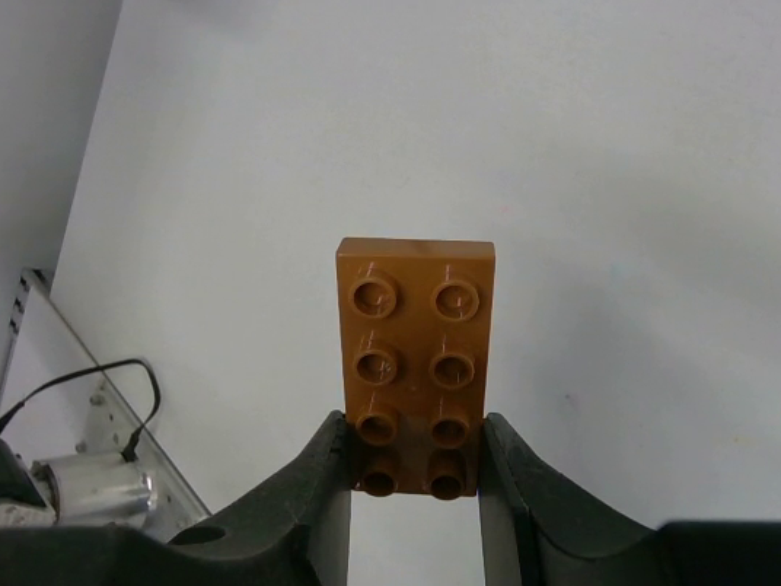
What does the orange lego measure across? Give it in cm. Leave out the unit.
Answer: 3.0
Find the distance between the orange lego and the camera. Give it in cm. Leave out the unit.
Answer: 11.1
